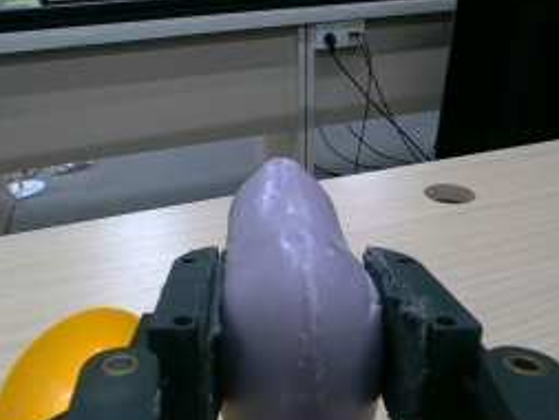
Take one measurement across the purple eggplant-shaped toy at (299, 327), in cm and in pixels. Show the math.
Real size ≈ 2.8 cm
Opposite edges: (222, 327), (381, 327)
Apparent size = 381 − 222 = 159 px
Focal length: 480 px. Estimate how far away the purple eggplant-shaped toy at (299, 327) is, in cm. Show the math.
Depth = focal length × real size / apparent size = 480 × 2.8 / 159 = 8.5 cm
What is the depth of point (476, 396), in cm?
7.1
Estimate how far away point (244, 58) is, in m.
1.704
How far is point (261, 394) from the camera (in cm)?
8.0
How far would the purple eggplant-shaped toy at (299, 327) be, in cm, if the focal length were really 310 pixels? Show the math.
Depth = focal length × real size / apparent size = 310 × 2.8 / 159 = 5.5 cm
